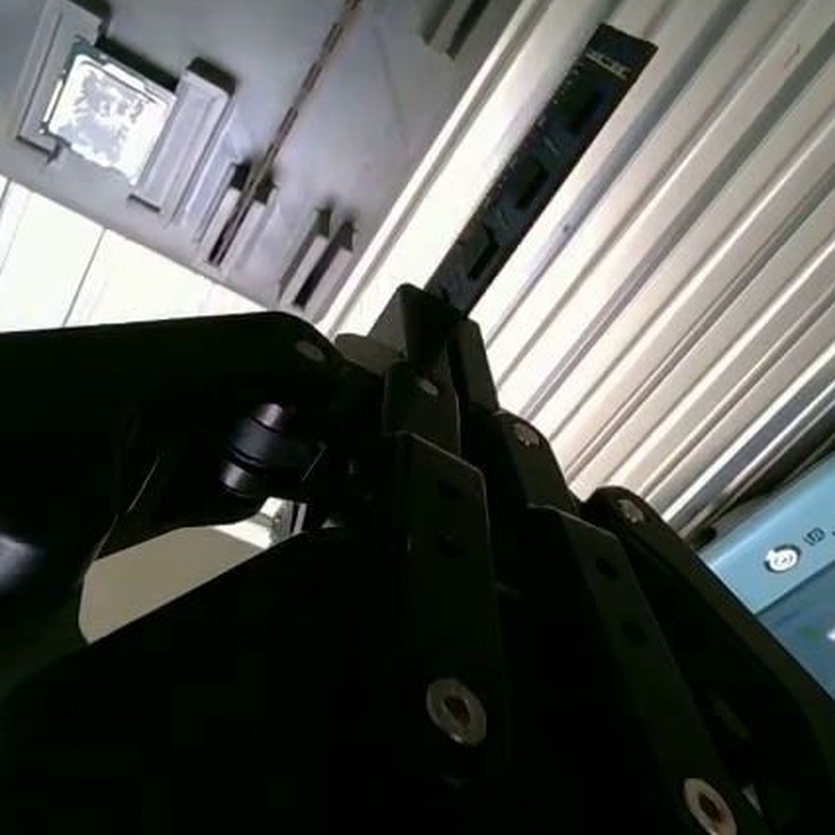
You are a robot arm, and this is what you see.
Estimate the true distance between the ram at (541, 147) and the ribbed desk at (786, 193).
0.216 m
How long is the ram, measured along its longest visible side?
0.058 m
